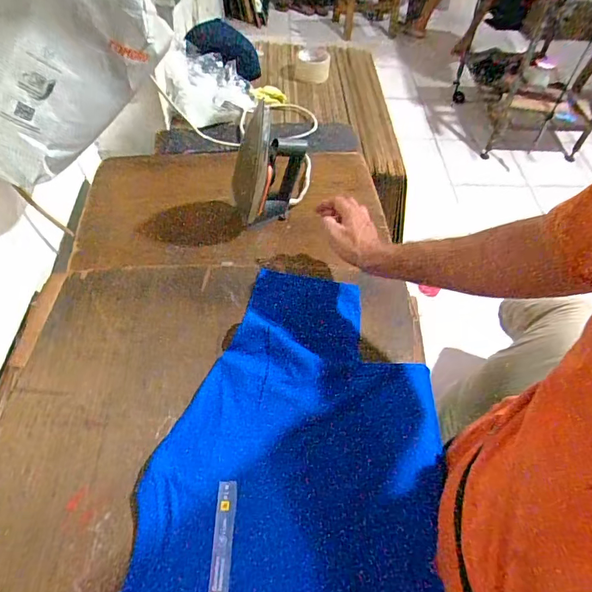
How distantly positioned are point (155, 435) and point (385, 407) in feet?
1.05

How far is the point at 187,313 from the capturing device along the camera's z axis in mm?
686

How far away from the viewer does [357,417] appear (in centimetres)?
59.8

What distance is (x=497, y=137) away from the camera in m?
2.23

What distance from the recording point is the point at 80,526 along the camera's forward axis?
0.50 meters

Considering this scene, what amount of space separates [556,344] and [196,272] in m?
0.82

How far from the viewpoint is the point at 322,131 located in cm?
98.2

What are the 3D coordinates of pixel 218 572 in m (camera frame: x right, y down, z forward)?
(-0.087, 0.312, 0.478)

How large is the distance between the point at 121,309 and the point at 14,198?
0.25 m

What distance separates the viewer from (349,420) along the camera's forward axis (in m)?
0.60

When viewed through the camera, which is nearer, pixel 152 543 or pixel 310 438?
pixel 152 543

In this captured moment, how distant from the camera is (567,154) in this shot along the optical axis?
235.1 centimetres

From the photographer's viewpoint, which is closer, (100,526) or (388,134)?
(100,526)

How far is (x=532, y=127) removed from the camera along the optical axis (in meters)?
2.25

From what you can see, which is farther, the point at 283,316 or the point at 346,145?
the point at 346,145

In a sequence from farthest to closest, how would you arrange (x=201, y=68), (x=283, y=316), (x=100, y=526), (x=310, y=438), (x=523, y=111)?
(x=523, y=111)
(x=201, y=68)
(x=283, y=316)
(x=310, y=438)
(x=100, y=526)

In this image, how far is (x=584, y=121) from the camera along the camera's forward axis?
2311 mm

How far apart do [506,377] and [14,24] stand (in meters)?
1.10

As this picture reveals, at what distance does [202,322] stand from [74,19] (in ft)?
1.35

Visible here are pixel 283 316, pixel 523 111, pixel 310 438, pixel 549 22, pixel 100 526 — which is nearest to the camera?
pixel 100 526

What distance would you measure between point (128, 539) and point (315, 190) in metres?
0.64

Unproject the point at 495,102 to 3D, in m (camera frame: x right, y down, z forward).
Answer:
(1.017, -0.989, 2.175)

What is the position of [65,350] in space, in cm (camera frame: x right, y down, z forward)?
(-34.9, 8.3, 64.9)
